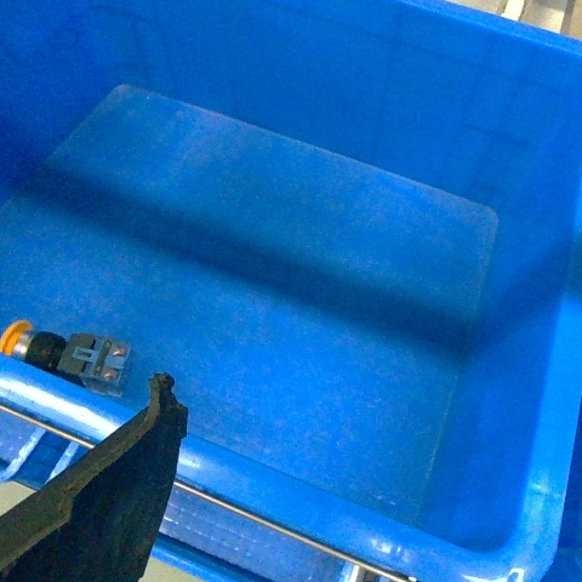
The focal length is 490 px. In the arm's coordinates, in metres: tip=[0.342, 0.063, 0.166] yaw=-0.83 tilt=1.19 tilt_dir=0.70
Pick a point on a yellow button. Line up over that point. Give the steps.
Yellow button: at (60, 352)
Where the gripper would land: (336, 515)
Gap right in the picture: about -0.169 m
Gap up in the picture: about 0.118 m
Picture right, in the arm's axes = (cos(yaw), sin(yaw)) = (cos(-0.83), sin(-0.83)) = (0.675, -0.738)
Picture up, in the arm's axes = (-sin(yaw), cos(yaw)) = (0.738, 0.675)
Move = gap right * picture right + gap up * picture up = -0.169 * (0.675, -0.738) + 0.118 * (0.738, 0.675) = (-0.027, 0.204) m
Goal = tip + move = (0.342, 0.063) + (-0.027, 0.204) = (0.315, 0.267) m
Distance to move = sqrt((-0.027)^2 + 0.204^2) = 0.206 m
Already lined up (within 0.02 m)? 0.206 >= 0.02, so no
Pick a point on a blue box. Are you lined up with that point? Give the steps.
Blue box: at (575, 182)
Where the gripper would land: (336, 515)
Gap right in the picture: about 0.123 m
Gap up in the picture: about 0.172 m
Picture right, in the arm's axes = (cos(yaw), sin(yaw)) = (cos(-0.83), sin(-0.83)) = (0.675, -0.738)
Picture up, in the arm's axes = (-sin(yaw), cos(yaw)) = (0.738, 0.675)
Move = gap right * picture right + gap up * picture up = 0.123 * (0.675, -0.738) + 0.172 * (0.738, 0.675) = (0.210, 0.025) m
Goal = tip + move = (0.342, 0.063) + (0.210, 0.025) = (0.552, 0.088) m
Distance to move = sqrt(0.210^2 + 0.025^2) = 0.211 m
Lined up (within 0.02 m)? 0.211 >= 0.02, so no
